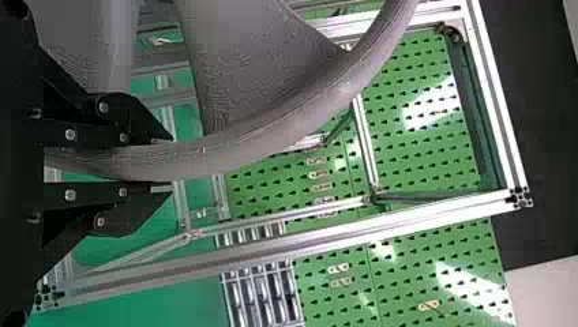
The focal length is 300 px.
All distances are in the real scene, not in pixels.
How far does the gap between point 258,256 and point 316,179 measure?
80.9 centimetres

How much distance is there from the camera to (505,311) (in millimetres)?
1110

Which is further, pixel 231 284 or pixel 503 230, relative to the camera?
pixel 503 230

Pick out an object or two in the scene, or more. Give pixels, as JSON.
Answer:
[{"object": "wheel", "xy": [252, 149]}]

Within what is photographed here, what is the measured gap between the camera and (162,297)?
485 millimetres

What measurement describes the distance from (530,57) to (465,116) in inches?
18.74

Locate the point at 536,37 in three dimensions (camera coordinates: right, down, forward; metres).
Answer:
(1.084, -0.568, 1.283)

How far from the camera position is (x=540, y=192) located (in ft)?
4.07

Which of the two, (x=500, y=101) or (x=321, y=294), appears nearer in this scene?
(x=500, y=101)

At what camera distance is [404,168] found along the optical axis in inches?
44.04

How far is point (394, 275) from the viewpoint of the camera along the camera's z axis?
3.576 feet

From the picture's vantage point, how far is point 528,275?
1.22 metres

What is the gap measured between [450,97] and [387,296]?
0.80 m

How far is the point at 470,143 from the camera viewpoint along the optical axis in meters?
1.14

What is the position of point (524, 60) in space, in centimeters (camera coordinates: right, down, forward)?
(102.1, -46.2, 127.1)

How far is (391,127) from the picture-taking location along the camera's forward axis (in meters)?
1.13

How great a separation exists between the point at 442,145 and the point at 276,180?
25.85 inches

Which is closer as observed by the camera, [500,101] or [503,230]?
[500,101]
